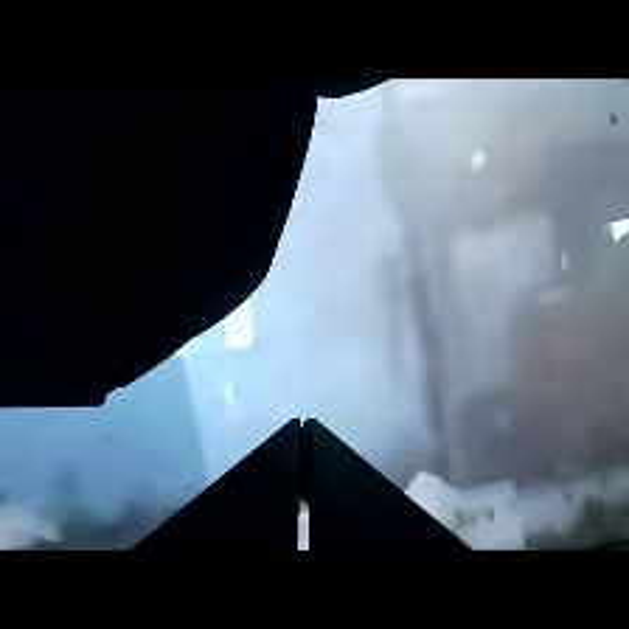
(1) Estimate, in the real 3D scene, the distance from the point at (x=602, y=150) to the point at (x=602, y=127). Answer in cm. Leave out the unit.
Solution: 1.4
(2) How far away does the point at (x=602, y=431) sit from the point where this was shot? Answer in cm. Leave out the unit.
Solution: 46.7
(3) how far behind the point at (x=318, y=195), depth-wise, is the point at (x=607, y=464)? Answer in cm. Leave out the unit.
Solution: 6.3
